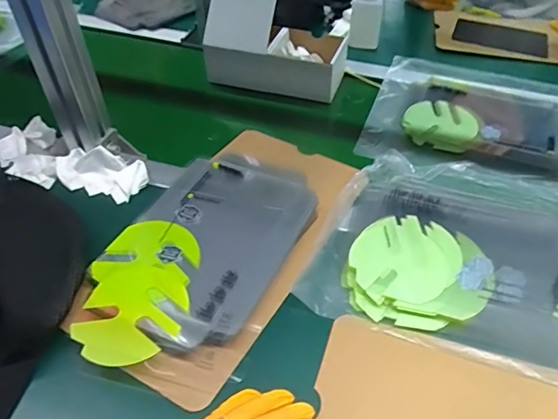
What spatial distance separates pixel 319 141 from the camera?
0.80 metres

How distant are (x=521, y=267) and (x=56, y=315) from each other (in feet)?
1.46

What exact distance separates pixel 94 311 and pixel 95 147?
0.760ft

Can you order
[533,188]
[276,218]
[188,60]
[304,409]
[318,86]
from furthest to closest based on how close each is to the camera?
[188,60] > [318,86] > [533,188] > [276,218] > [304,409]

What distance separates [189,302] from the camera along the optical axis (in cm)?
42.7

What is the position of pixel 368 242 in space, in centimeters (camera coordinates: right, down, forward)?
(9.4, 3.4, 47.9)

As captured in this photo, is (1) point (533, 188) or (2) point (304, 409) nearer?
(2) point (304, 409)

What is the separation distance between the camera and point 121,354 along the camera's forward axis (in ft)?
1.31

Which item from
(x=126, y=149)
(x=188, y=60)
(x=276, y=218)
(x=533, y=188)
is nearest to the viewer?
(x=276, y=218)

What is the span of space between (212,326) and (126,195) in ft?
0.76

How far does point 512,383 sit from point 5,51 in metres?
0.95

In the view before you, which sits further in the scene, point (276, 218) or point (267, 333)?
point (276, 218)

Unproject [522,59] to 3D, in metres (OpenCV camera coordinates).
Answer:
(0.437, -0.269, 0.804)

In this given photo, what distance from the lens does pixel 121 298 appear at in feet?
1.42

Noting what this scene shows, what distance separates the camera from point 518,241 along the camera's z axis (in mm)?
479

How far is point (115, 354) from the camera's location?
15.67 inches

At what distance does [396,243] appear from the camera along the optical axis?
479 mm

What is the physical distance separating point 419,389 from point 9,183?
47.7 cm

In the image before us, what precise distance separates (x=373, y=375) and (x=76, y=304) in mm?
274

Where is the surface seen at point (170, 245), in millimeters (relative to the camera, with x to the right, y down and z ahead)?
(-109, 36, 477)

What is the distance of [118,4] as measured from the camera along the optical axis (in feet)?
3.48

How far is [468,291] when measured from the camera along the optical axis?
0.44 m

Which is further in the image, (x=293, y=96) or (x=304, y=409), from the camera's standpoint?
(x=293, y=96)
